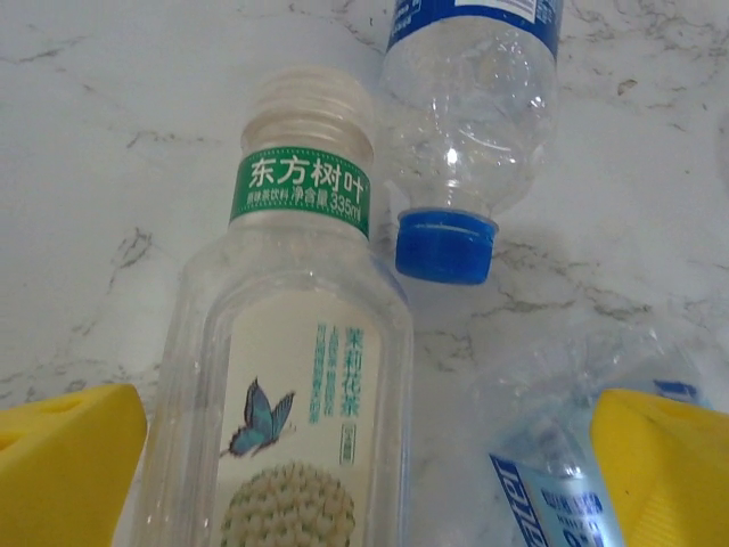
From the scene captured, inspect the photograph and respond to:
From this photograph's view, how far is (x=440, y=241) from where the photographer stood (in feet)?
0.43

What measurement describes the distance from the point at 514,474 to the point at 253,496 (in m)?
0.08

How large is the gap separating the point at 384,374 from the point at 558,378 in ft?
0.35

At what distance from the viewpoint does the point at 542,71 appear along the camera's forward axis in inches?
5.16

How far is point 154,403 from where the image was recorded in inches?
5.25

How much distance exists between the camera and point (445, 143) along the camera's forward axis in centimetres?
13.1

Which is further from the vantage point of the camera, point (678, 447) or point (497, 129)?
point (497, 129)

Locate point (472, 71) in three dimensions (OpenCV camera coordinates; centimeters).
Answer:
(3.1, -5.7, 12.7)

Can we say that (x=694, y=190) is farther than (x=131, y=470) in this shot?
Yes

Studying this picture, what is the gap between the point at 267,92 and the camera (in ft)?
0.52

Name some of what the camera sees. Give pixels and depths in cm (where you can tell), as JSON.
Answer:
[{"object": "blue-capped bottle", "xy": [467, 125], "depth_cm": 13.0}, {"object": "capless clear bottle", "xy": [291, 376]}, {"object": "crushed blue-labelled bottle", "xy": [547, 479], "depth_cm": 11.8}, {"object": "marble table", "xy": [103, 171], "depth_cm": 14.2}]

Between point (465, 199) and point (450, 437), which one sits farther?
point (450, 437)

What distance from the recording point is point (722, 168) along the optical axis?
0.22 meters

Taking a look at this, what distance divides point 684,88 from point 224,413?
0.26 m

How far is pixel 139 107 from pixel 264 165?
0.213 ft

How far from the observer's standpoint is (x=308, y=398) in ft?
0.29

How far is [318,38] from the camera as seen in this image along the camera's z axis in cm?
17.1

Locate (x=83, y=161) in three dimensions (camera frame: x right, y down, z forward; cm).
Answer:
(-8.9, -3.5, 14.1)
